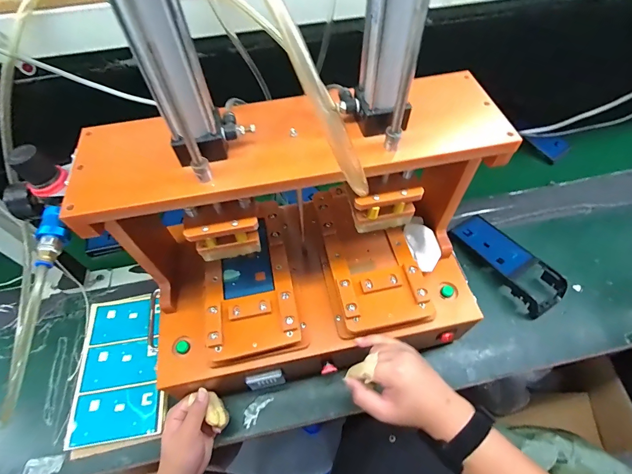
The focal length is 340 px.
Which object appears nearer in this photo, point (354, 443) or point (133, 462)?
point (133, 462)

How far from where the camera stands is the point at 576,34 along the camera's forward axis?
4.497 ft

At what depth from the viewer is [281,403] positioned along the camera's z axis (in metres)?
0.540

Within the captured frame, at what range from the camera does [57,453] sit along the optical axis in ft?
1.663

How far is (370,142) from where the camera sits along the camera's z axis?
0.335m

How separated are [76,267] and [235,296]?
459mm

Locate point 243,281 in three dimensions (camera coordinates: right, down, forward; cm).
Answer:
(-10.3, 6.4, 48.8)

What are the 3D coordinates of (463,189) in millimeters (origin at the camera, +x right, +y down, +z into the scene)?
(191, -61, 442)

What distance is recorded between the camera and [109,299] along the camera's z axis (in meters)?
0.644

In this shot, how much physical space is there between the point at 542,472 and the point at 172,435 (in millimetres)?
431

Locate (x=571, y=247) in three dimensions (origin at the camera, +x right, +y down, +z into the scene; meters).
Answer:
(0.509, 0.021, 0.679)

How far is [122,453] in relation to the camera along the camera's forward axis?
1.673ft

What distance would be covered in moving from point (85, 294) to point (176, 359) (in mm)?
296

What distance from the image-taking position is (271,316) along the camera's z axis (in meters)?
0.450

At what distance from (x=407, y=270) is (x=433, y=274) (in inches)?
2.34

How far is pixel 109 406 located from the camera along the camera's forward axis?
1.745 ft

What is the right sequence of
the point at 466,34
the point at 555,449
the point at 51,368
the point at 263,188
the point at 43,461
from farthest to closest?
the point at 466,34
the point at 555,449
the point at 51,368
the point at 43,461
the point at 263,188

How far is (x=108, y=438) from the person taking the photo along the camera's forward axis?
0.512 m

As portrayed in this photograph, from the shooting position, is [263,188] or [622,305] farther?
[622,305]

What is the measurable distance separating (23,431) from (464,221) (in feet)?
2.763

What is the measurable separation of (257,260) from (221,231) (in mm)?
158

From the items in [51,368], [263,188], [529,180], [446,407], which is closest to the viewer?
[263,188]

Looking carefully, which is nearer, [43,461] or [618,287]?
[43,461]
